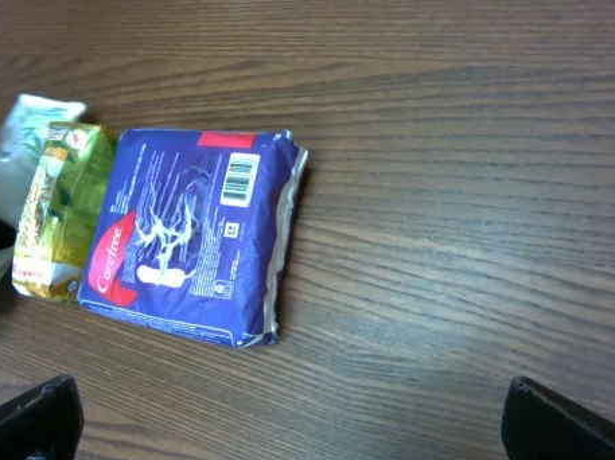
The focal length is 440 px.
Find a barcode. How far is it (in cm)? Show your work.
Location: (244, 162)
Opposite edges: (234, 205), (245, 154)
Size in the image = sqrt((245 - 234)**2 + (205 - 154)**2) = 52 px
Actual size ~ 3.2 cm
Depth = focal length * actual size / size in the image = 440 * 3.2 / 52 = 27.1 cm
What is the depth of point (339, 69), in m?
0.316
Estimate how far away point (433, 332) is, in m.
0.259
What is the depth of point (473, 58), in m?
0.287
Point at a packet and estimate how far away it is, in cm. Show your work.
Location: (193, 229)
Opposite edges: (175, 332), (208, 132)
Size in the image = sqrt((208 - 175)**2 + (332 - 132)**2) = 203 px
Actual size ~ 12.4 cm
Depth = focal length * actual size / size in the image = 440 * 12.4 / 203 = 26.9 cm
